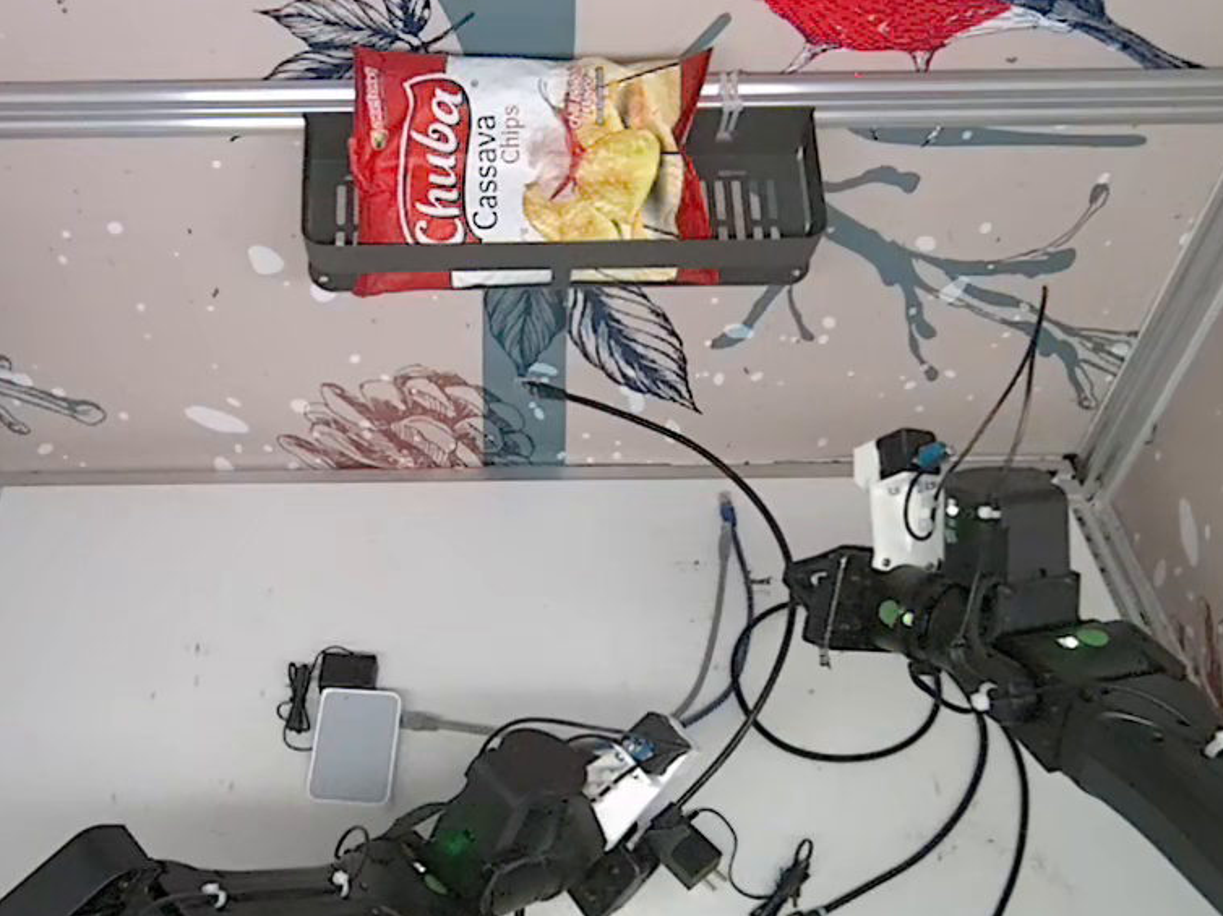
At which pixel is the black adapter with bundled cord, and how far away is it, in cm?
(334, 668), 105.1 cm
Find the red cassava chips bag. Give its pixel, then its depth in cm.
(448, 146), 90.7 cm
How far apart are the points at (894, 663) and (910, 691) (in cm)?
33.8
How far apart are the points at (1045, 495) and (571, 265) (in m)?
0.41
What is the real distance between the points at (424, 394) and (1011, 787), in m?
0.67
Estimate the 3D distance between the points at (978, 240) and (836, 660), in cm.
41.5
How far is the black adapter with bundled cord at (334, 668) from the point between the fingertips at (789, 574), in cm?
40.9
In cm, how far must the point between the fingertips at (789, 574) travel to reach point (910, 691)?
13.5
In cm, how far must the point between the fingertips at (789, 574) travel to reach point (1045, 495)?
23.9
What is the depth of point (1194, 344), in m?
1.14
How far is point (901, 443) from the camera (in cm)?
76.8
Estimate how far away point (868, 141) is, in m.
1.03
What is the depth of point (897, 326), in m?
1.17
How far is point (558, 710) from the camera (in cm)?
105.4
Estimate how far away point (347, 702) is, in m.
1.02
